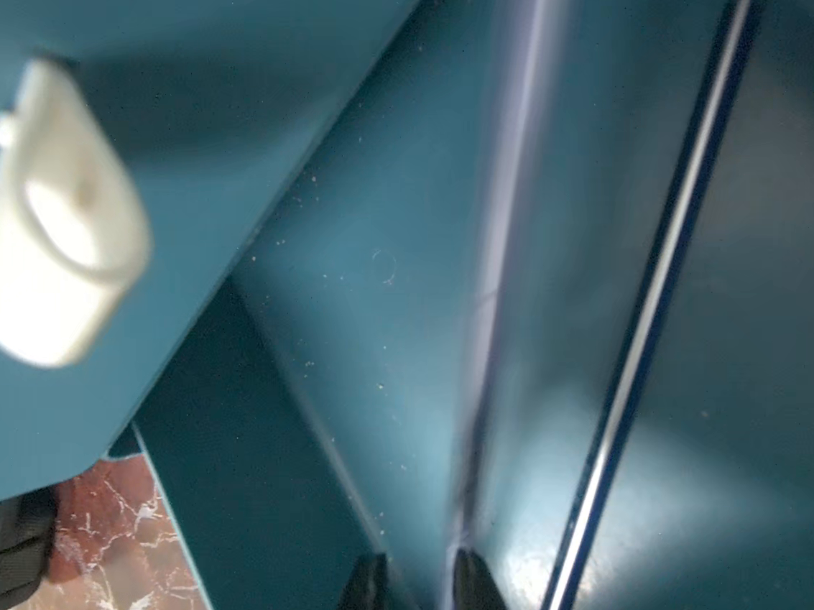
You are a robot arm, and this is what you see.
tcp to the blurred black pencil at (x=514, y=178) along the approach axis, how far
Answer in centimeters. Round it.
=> About 7 cm.
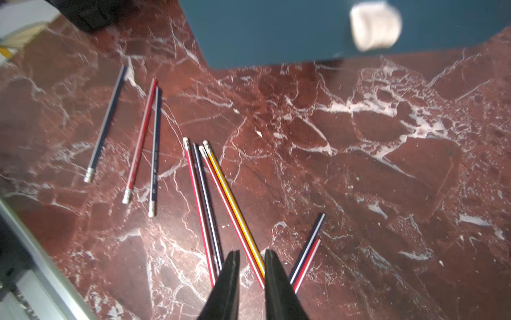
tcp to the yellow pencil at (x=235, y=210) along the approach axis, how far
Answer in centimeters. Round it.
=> About 12 cm.
